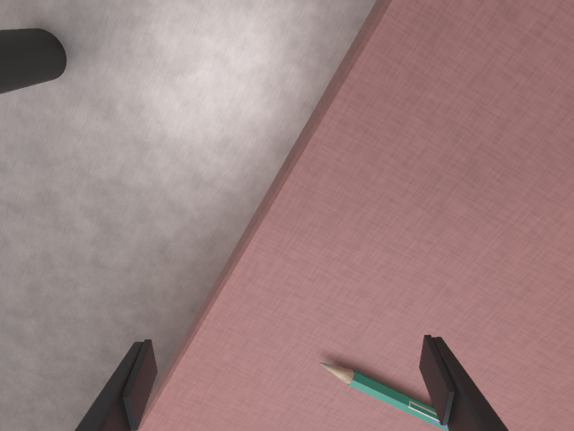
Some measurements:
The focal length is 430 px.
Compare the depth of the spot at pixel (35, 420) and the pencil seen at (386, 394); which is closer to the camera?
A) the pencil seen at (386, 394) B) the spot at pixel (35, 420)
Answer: A) the pencil seen at (386, 394)
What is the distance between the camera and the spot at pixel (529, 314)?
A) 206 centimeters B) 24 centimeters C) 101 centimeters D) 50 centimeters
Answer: B) 24 centimeters
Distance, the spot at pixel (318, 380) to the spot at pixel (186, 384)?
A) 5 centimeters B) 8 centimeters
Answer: B) 8 centimeters
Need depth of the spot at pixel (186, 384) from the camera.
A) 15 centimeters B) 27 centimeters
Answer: B) 27 centimeters
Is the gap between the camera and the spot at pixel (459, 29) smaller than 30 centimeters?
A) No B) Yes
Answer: B) Yes
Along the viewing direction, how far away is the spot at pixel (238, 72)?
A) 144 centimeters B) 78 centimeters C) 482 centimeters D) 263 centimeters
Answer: B) 78 centimeters
